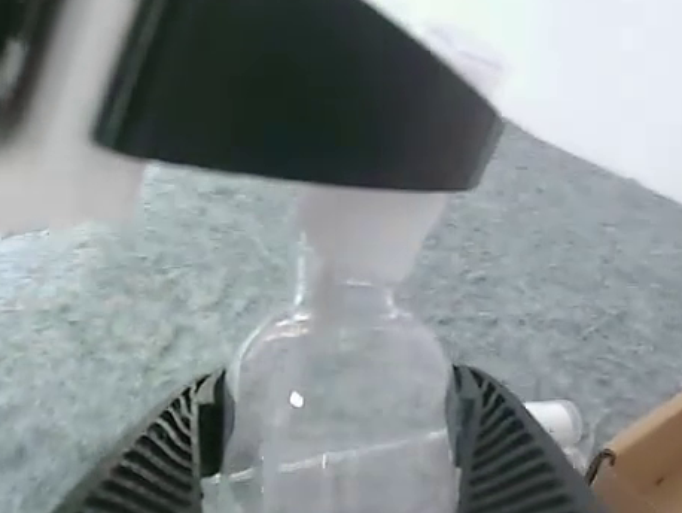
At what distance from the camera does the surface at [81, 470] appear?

Around 24.3cm

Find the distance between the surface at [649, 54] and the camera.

Around 43.5cm

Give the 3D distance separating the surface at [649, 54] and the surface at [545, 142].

Around 9.8cm

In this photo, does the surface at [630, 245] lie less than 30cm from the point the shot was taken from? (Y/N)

N

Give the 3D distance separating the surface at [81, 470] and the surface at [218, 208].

Around 17.8cm

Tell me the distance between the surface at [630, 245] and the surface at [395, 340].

Around 32.6cm

